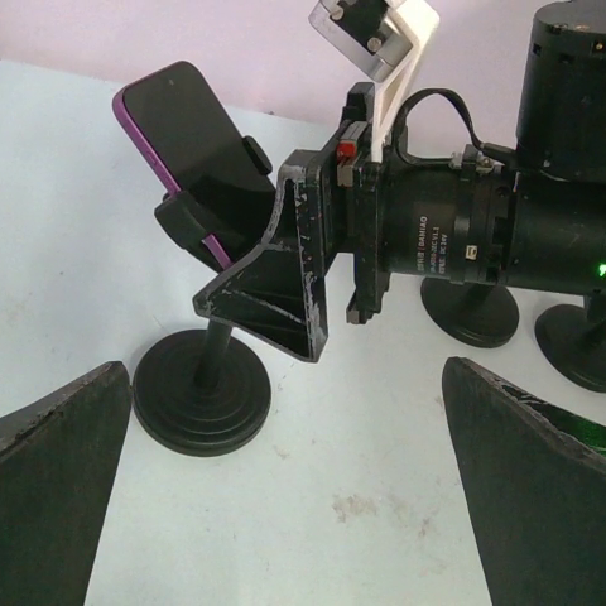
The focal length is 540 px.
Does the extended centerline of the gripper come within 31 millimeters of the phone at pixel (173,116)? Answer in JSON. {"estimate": false}
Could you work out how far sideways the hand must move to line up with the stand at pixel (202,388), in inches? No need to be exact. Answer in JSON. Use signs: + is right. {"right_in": -3}
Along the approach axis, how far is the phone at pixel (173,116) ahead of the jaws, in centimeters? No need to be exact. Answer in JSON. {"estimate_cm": 17}
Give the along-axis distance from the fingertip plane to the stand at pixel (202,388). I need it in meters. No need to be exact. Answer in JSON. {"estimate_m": 0.14}
